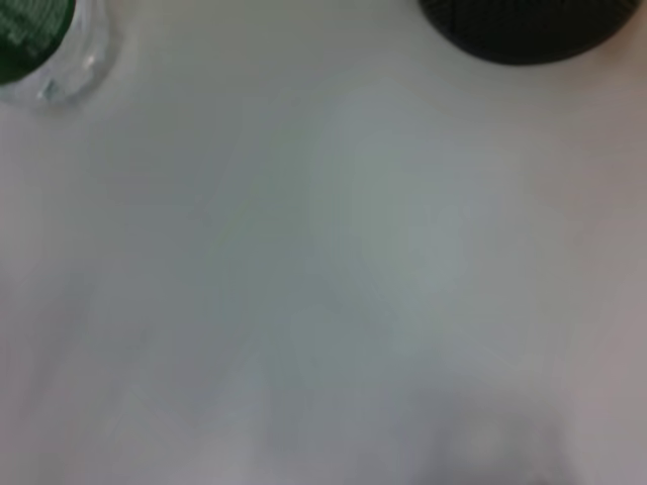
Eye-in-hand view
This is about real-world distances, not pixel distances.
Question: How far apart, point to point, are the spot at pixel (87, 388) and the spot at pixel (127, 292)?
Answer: The segment joining the spot at pixel (87, 388) and the spot at pixel (127, 292) has a length of 0.036 m.

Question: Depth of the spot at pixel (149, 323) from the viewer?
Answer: The spot at pixel (149, 323) appears at a camera distance of 0.216 m.

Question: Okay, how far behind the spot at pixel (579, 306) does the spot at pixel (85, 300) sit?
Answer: In this image, the spot at pixel (85, 300) is behind the spot at pixel (579, 306) by roughly 0.033 m.

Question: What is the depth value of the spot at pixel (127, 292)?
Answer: The distance from the camera to the spot at pixel (127, 292) is 0.220 m.

